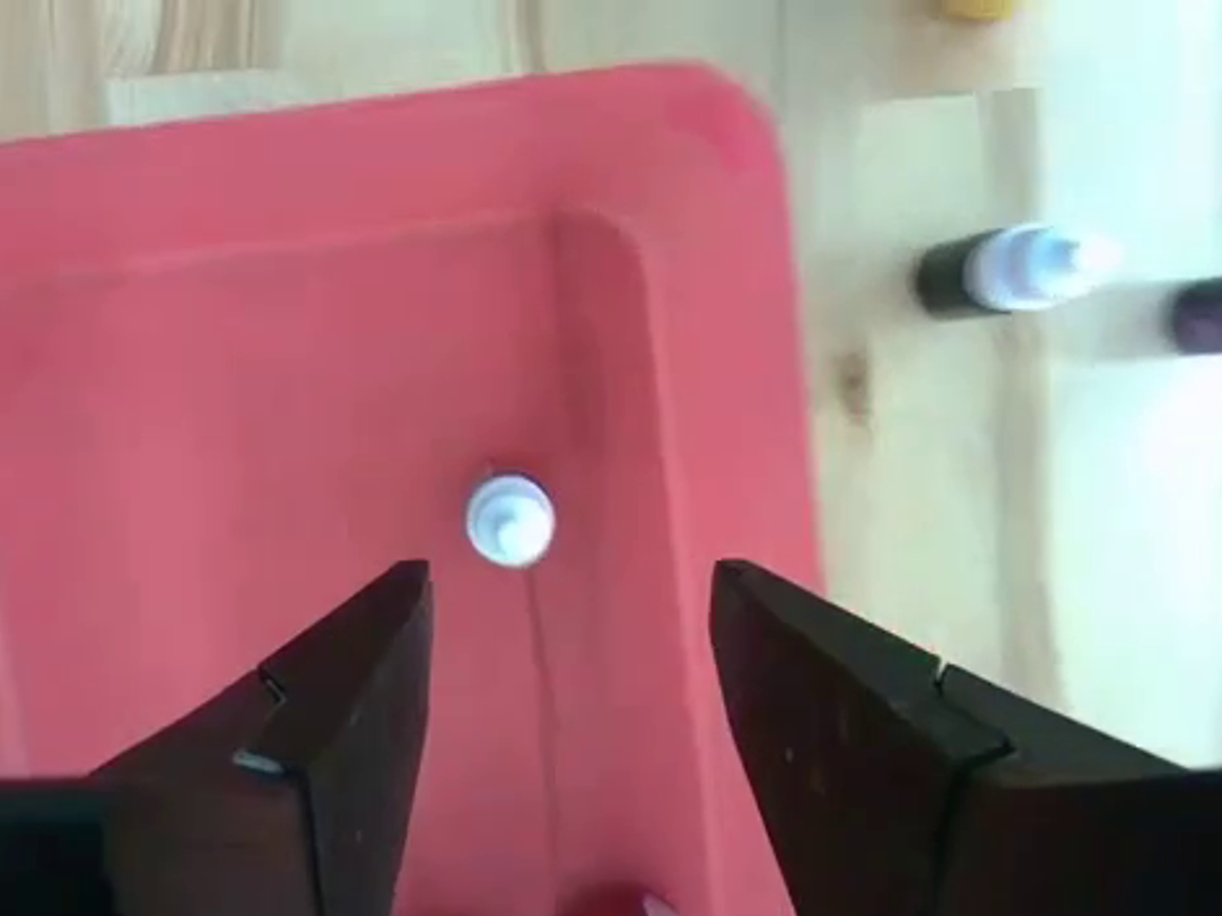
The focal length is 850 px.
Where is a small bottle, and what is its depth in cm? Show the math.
Pixel: (1028, 268)
Endpoints: (1013, 228), (1022, 308)
Size in the image = √((1022 − 1013)² + (308 − 228)²) = 81 px
Actual size ≈ 1.7 cm
Distance = focal length × actual size ÷ size in the image = 850 × 1.7 ÷ 81 = 17.8 cm
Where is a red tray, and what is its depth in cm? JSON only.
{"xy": [118, 377], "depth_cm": 19.8}
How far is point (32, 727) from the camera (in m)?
0.205
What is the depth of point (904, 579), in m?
0.212
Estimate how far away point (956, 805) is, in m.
0.063
